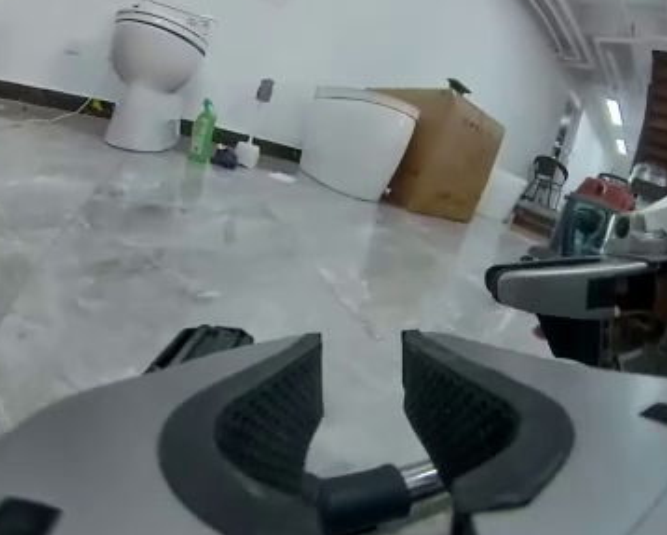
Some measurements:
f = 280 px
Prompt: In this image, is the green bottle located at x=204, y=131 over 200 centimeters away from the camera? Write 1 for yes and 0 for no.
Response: 0

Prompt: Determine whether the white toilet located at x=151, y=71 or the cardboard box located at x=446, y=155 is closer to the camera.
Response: The white toilet.

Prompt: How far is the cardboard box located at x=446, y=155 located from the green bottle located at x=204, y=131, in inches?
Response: 44.0 inches.

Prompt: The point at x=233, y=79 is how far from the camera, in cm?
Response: 138.1 centimeters.

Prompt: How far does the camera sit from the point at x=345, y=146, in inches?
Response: 47.1 inches.

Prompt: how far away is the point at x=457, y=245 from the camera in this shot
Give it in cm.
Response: 100.0 centimeters.

